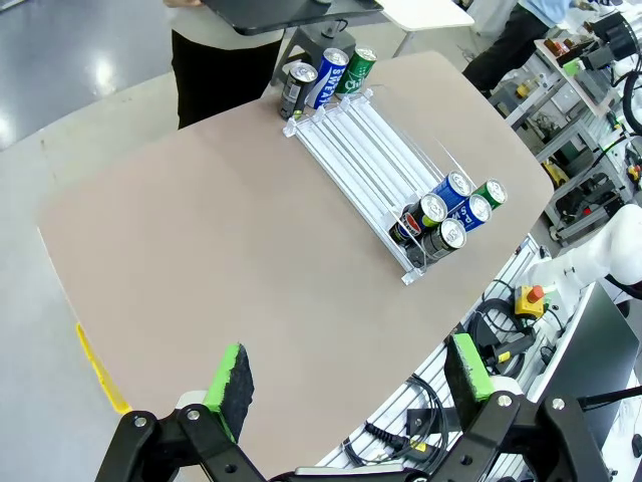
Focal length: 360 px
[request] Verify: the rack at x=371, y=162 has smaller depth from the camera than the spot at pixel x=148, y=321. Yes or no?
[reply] No
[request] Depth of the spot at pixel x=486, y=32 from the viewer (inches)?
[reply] 119.7 in
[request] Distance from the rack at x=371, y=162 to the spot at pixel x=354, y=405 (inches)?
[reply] 18.2 in
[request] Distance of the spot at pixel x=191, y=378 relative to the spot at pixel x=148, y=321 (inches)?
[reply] 4.0 in
